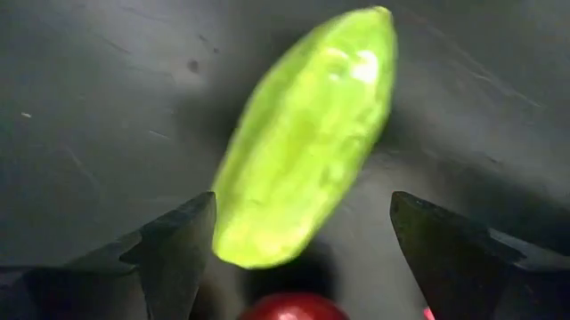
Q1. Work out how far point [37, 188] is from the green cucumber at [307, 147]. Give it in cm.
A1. 16.6cm

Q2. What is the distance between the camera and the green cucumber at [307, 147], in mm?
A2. 102mm

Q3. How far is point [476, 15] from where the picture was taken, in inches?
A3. 5.0in

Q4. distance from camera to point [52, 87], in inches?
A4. 5.8in

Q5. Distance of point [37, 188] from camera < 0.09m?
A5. no

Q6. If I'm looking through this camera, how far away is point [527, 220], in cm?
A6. 15.4cm

